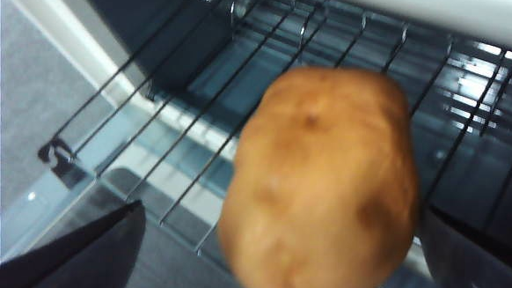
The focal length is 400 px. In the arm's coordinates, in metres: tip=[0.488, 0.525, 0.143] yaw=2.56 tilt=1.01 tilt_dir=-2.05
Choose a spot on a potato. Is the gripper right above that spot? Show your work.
Potato: pixel (321, 189)
Going straight down, the gripper lands at: (288, 210)
Error right in the picture ≈ 0.013 m
Error up in the picture ≈ -0.005 m (measured in the arm's xy plane; from this camera angle, the point appears above the landing spot)
Picture right, in the arm's axes = (cos(yaw), sin(yaw)) = (cos(2.56), sin(2.56)) = (-0.836, 0.549)
Picture up, in the arm's axes = (-sin(yaw), cos(yaw)) = (-0.549, -0.836)
Move = error right * picture right + error up * picture up = 0.013 * (-0.836, 0.549) + (-0.005) * (-0.549, -0.836) = (-0.008, 0.011) m
Target = tip + move = (0.488, 0.525) + (-0.008, 0.011) = (0.480, 0.536) m
Length of the move = sqrt((-0.008)^2 + 0.011^2) = 0.014 m
Lined up (within 0.02 m)? 0.014 < 0.02, so yes
